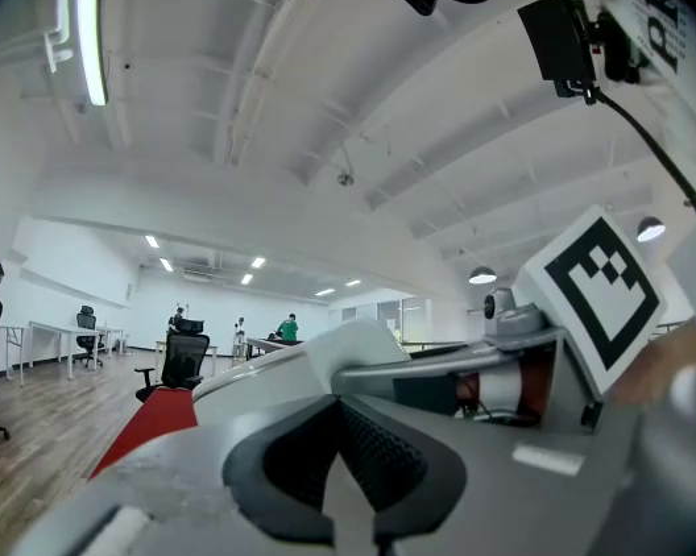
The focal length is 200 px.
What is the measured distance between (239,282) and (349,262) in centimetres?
344.3

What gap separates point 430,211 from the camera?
11.911 feet

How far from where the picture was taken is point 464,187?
2.931 metres

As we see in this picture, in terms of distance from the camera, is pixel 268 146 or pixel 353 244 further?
pixel 353 244

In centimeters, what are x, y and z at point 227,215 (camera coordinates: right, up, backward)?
(-141.1, 77.0, -207.6)

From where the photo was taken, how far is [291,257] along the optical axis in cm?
259.1

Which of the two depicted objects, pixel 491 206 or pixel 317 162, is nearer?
pixel 317 162

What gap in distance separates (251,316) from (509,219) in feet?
21.062

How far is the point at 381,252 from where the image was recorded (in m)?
3.546

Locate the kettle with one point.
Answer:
[348,343]

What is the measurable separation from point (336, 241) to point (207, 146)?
7.187 feet

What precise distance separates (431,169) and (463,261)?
319.2cm

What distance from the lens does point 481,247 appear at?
4.098 metres

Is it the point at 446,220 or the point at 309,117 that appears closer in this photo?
the point at 309,117

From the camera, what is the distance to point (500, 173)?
2.503 meters

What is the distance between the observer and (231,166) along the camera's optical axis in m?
2.172

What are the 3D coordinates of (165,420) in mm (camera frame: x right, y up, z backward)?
(-586, -458, -392)

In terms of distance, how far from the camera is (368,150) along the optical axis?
7.865 ft
